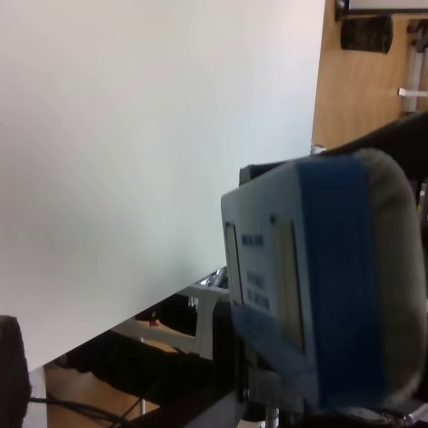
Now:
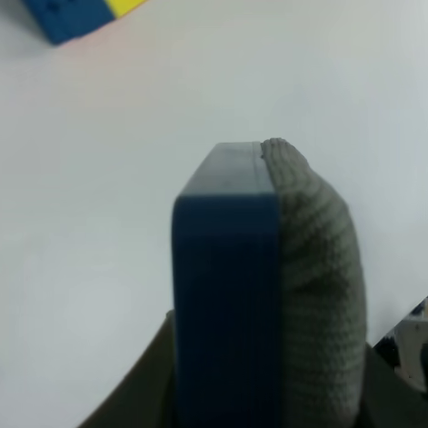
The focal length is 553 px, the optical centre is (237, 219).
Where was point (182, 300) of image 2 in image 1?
on the gripper
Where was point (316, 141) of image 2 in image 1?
[166, 71]
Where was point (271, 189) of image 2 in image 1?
moved
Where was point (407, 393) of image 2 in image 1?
on the gripper
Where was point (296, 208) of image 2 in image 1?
moved
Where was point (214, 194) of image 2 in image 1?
moved
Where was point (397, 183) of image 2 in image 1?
[234, 143]
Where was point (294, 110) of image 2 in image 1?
[151, 30]
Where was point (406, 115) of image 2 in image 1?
[257, 83]
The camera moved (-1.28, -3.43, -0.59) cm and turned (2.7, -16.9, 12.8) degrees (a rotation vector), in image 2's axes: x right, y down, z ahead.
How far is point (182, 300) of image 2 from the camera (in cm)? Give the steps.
In image 1: it moves with the camera, so can't triangulate
Depth by eye ≈ 7.1 cm
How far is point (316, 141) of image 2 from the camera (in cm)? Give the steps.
In image 1: (166, 71)
Lens distortion: small
With the camera's turn undone = (166, 71) rotated by (-2.7, 16.9, -12.8) degrees = (301, 100)
Disparity in y = 100 - 141 = -41 px
Pixels from centre = 100 - 219 = -119 px
Depth = (focal length · move down - pixels from centre · move ahead) / disparity = (553 · (-3.43) - (-119) · (-0.59)) / (-41) = (-1896.79 - 70.21) / (-41) = -1967 / (-41) = 48.0 cm
